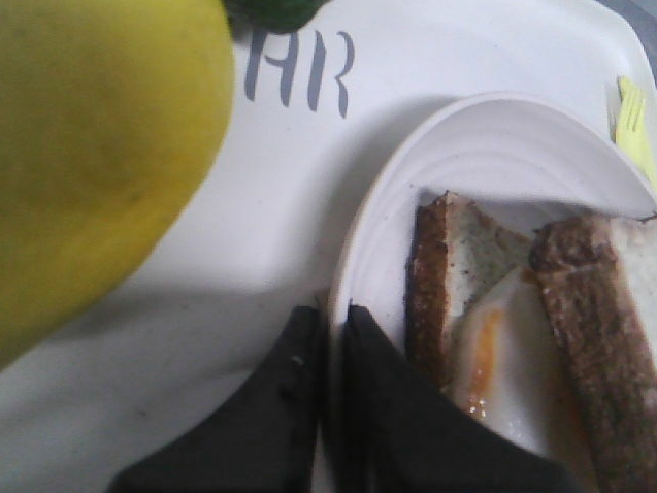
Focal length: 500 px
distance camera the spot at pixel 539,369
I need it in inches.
5.9 in
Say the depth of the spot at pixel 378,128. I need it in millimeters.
168 mm
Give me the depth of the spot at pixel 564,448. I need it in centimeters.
14.7 cm
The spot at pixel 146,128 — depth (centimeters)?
6.2 cm
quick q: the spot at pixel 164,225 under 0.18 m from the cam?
yes
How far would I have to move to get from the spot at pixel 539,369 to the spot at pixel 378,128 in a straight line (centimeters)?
8.9 cm
